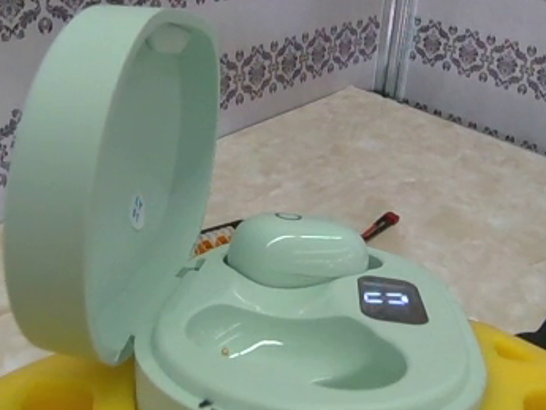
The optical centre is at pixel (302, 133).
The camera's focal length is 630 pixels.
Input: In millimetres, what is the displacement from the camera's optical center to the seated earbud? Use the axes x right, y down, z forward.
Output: (-3, 16, 87)
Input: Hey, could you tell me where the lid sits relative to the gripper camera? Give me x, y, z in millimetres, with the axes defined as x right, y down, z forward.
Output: (-18, 3, 54)
